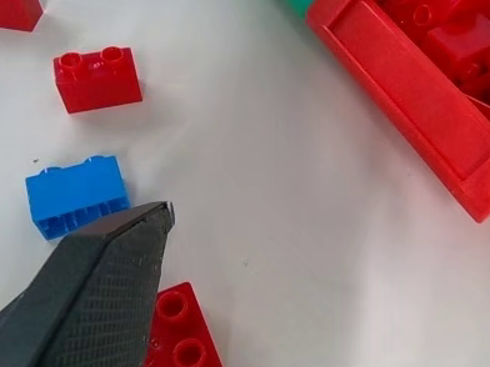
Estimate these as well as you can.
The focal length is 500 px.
The real width of the small red block at pixel [93, 80] is roughly 3 centimeters.
Along the camera's viewing axis, the small red block at pixel [93, 80] is 21 centimeters out.
